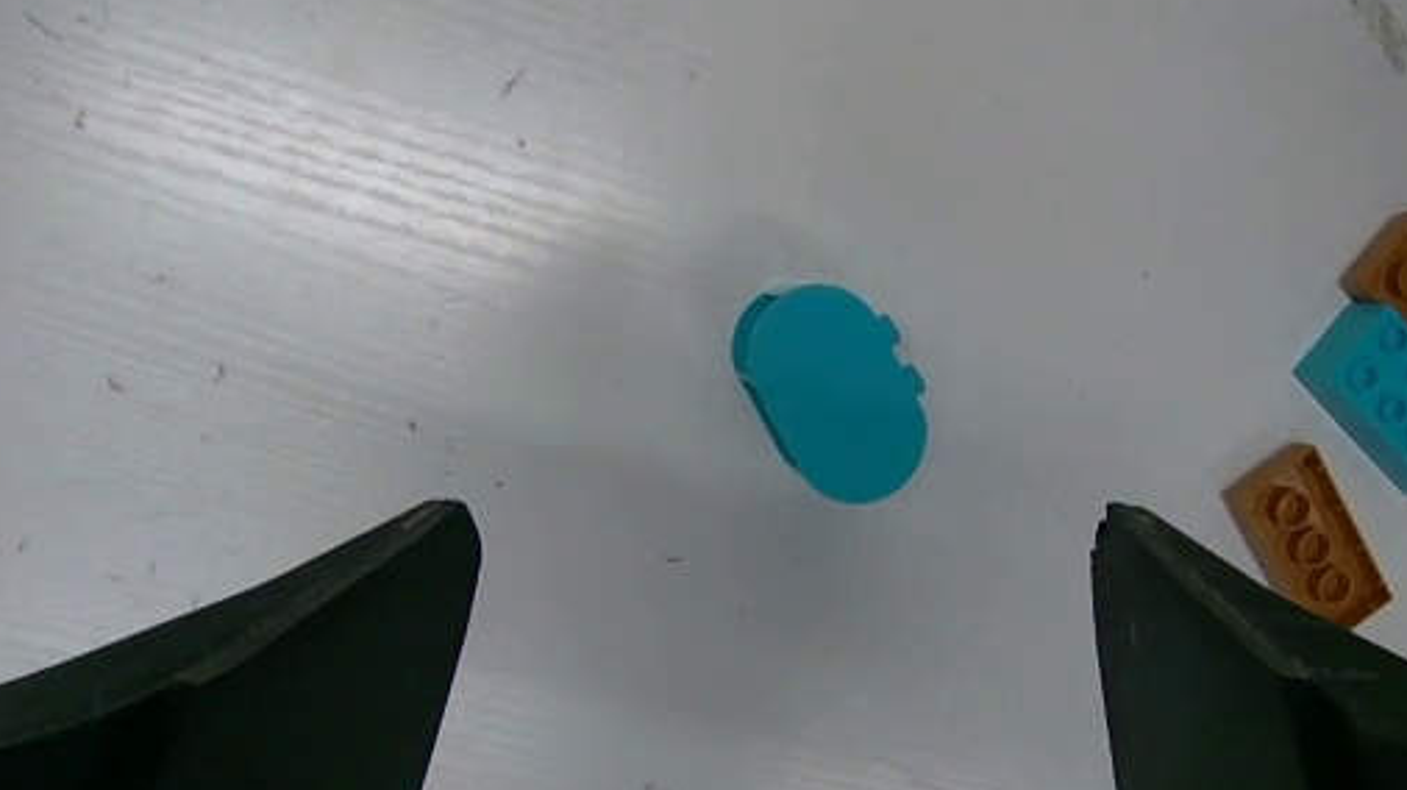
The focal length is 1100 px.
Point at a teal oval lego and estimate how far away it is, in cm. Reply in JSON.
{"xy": [830, 393], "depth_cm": 29.7}
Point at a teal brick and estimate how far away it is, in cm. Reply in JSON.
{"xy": [1397, 396], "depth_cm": 34.6}
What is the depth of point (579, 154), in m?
0.306
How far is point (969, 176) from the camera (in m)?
0.331
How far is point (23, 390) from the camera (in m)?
0.284
